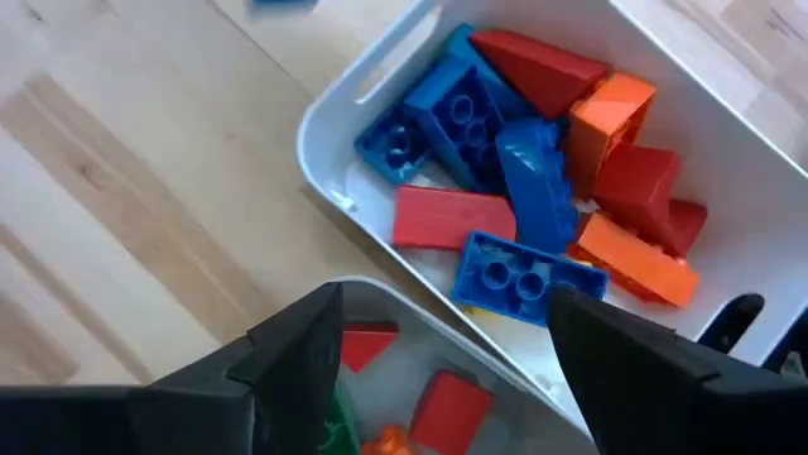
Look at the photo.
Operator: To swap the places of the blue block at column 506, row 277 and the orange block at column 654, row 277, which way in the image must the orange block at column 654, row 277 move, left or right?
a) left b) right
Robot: a)
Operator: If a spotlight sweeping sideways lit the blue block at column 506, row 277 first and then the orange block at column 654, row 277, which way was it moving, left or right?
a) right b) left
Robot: a)
